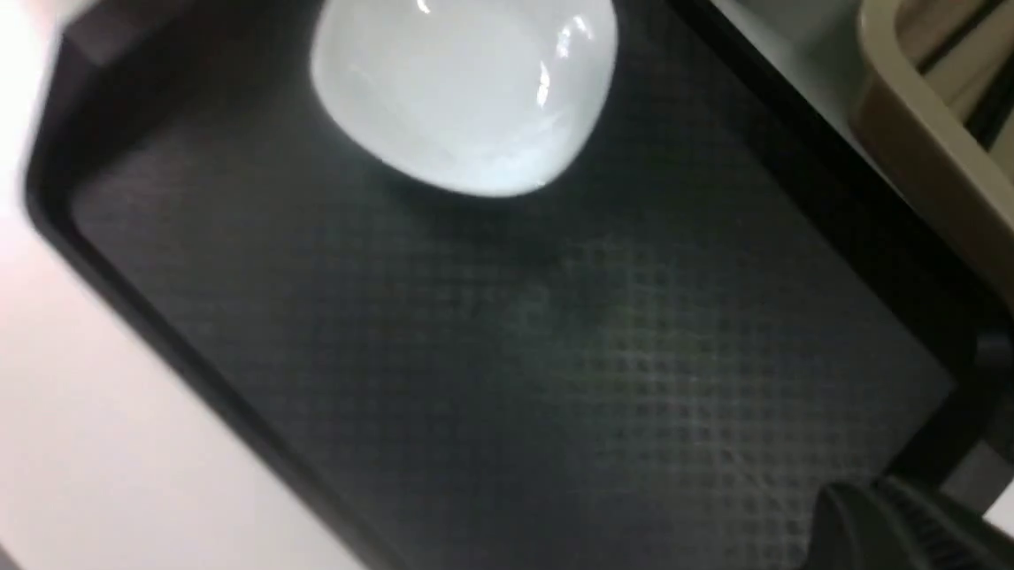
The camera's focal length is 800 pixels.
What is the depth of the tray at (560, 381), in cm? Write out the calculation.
Real size ≈ 30.1 cm
Edges: (297, 492), (751, 48)
Size in the image = √((751 - 297)² + (492 - 48)²) = 635 px
Distance = focal length · real size / size in the image = 800 · 30.1 / 635 = 37.9 cm
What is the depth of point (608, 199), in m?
0.393
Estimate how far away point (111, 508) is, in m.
0.344
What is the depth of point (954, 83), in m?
0.416
